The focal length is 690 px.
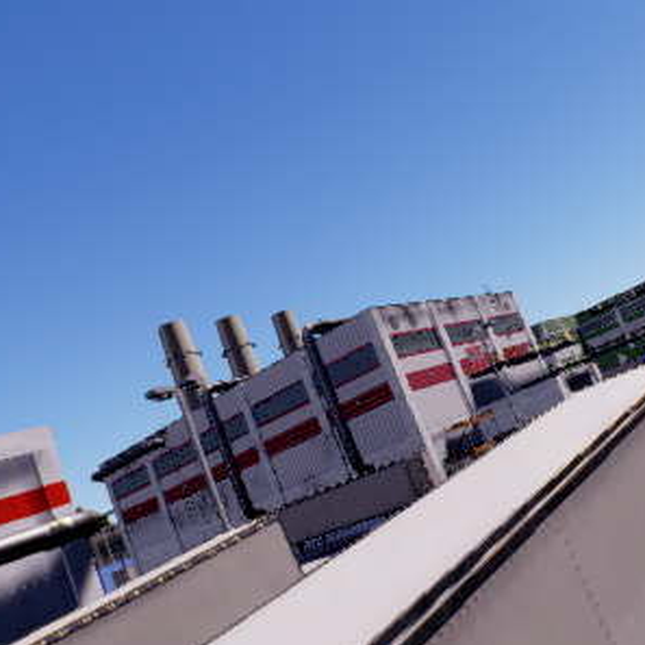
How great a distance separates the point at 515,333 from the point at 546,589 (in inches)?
2558

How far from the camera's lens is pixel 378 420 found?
52882mm

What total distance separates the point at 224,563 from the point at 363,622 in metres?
13.9

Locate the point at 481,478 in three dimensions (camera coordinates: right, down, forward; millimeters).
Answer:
(1934, 1909, 8061)

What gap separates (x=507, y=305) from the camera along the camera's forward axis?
68791 millimetres

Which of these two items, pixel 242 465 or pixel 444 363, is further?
pixel 242 465

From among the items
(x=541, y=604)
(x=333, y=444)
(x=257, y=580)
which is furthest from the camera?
(x=333, y=444)

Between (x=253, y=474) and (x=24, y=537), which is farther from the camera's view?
(x=253, y=474)

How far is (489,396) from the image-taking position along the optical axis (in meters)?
59.3

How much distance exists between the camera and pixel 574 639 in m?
5.17

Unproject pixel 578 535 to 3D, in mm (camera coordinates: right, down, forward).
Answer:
(2310, 1930, 5873)

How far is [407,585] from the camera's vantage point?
483cm

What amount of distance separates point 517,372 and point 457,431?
14.1 m

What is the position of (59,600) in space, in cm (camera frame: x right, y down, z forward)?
(-1007, 1113, 2892)

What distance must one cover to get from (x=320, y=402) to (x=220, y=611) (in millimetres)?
39669

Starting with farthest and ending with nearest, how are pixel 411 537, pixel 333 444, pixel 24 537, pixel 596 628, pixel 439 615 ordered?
pixel 333 444 > pixel 24 537 > pixel 411 537 > pixel 596 628 > pixel 439 615

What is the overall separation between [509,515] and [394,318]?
4918 centimetres

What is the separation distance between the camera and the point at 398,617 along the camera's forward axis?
4.08 meters

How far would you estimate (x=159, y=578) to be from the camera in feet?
53.4

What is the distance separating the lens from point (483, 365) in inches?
2386

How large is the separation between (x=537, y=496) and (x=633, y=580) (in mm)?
1562

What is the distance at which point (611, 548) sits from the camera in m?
6.18
